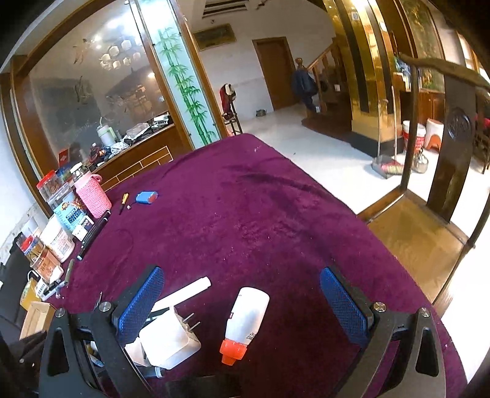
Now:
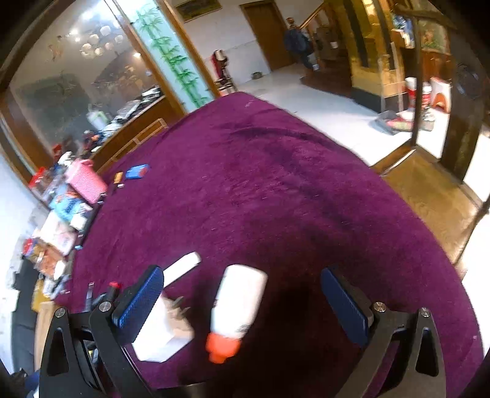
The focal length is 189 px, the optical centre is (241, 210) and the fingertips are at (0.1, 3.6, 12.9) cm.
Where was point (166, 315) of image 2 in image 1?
[182, 327]
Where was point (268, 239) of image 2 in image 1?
[272, 269]
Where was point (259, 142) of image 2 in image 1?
[266, 188]
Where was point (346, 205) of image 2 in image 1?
[335, 246]
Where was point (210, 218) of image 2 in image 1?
[222, 249]
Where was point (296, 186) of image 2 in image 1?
[296, 230]
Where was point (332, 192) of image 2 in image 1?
[324, 236]
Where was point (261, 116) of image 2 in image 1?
[269, 164]
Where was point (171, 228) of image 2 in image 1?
[184, 255]
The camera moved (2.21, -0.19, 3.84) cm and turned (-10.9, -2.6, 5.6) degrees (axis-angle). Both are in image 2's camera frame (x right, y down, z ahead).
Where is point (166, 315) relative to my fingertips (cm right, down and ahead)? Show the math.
In image 1: (182, 327)
Lens distortion: too large to triangulate
Depth ≈ 12.4 cm
Right of the camera ≈ -6.0 cm
Down from the camera ≈ 8.3 cm
From the fingertips = (right, down, depth) - fingertips = (-6.0, 8.3, 12.4) - (0.1, 3.6, 12.9) = (-6.1, 4.7, -0.5) cm
Between the fingers? no
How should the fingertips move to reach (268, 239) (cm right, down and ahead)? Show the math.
In image 1: (272, 269)
Lens distortion: too large to triangulate
Depth ≈ 15.6 cm
Right of the camera = (x - centre x) × depth / focal length = (268 - 241) × 15.6 / 189 = 2.2 cm
Down from the camera = (y - centre y) × depth / focal length = (239 - 210) × 15.6 / 189 = 2.4 cm
From the fingertips = (right, down, depth) - fingertips = (2.2, 2.4, 15.6) - (0.1, 3.6, 12.9) = (2.1, -1.2, 2.7) cm
Between the fingers? no
